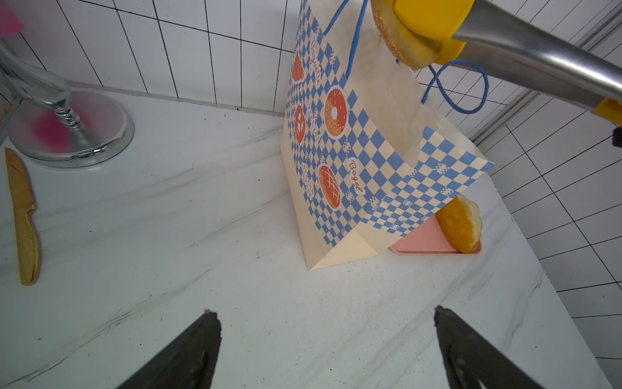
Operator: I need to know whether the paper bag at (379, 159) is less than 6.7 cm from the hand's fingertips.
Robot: No
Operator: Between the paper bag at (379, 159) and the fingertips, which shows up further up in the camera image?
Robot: The paper bag at (379, 159)
